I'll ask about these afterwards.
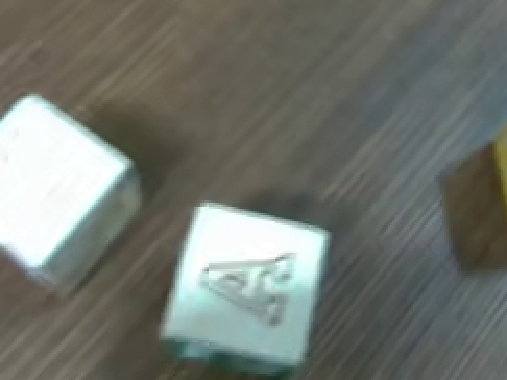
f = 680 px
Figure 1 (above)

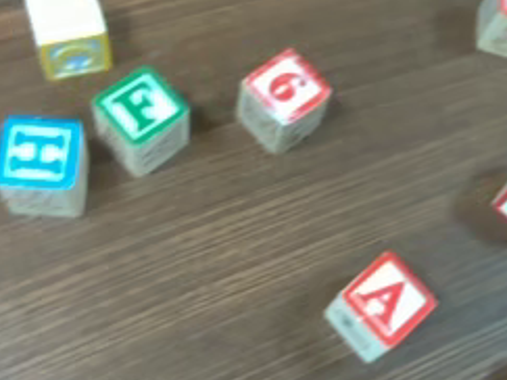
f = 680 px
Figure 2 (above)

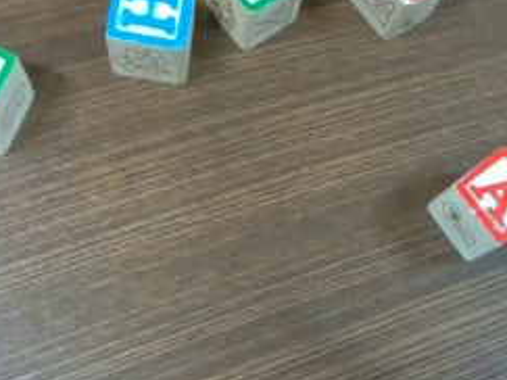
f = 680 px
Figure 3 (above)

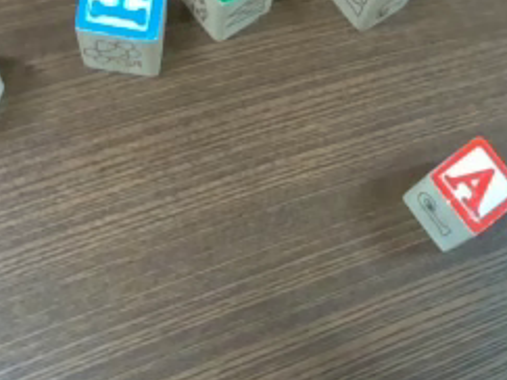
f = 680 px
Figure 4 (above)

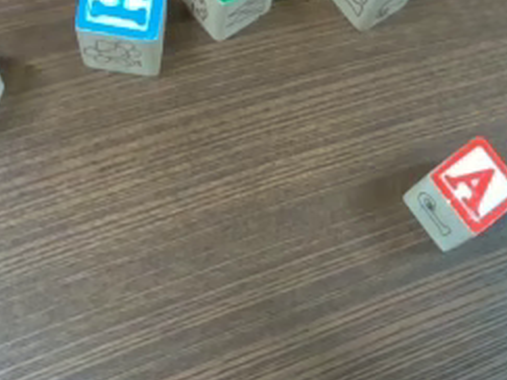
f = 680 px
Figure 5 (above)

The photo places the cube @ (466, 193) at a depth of 9.8 inches.
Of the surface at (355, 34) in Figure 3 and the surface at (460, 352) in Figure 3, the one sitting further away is the surface at (355, 34) in Figure 3.
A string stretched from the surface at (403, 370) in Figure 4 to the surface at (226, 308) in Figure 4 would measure 2.9 inches.
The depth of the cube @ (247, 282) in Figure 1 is 5.7 inches.
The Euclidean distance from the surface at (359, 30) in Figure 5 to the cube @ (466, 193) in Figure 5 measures 3.6 inches.
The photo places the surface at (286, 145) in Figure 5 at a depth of 10.9 inches.
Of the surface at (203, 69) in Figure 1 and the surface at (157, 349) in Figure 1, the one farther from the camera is the surface at (203, 69) in Figure 1.
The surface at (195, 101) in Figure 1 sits 7.6 inches from the camera.
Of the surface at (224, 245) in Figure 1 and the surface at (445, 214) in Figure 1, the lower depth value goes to the surface at (224, 245) in Figure 1.
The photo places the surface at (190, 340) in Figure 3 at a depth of 10.1 inches.
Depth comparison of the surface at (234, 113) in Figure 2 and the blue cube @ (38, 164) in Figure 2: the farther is the surface at (234, 113) in Figure 2.
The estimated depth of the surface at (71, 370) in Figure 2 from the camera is 10.8 inches.
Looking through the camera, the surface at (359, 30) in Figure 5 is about 11.7 inches away.
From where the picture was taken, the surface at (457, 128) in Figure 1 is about 7.6 inches away.
